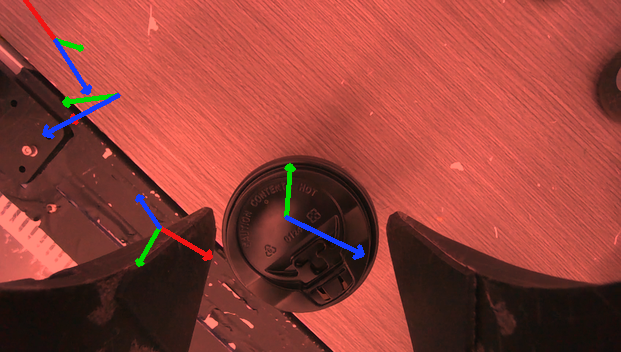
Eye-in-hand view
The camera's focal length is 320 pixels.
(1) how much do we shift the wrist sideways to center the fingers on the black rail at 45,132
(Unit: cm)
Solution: left 22.4
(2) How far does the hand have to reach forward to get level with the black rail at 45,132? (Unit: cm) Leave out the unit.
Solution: 12.5
